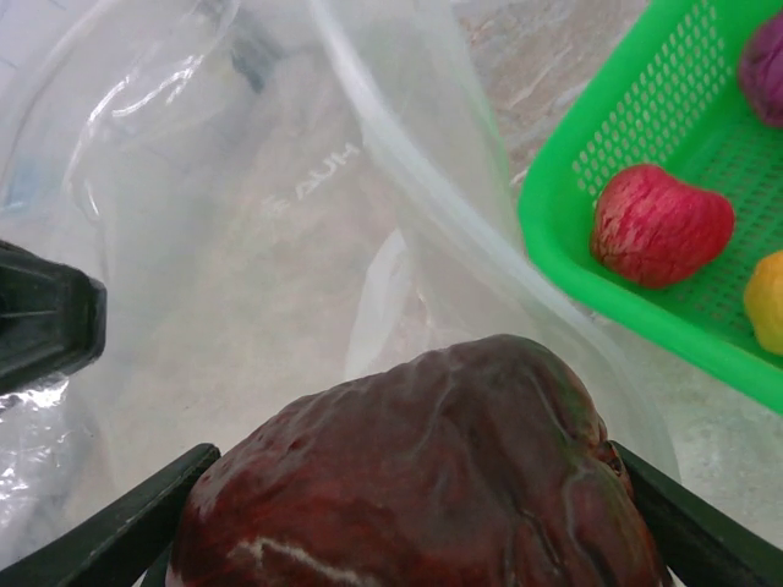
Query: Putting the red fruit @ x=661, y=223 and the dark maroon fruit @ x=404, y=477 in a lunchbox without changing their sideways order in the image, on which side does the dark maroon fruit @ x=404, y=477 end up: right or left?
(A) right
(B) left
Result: B
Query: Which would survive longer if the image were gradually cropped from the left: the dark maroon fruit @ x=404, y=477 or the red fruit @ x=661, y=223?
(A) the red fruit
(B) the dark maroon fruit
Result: A
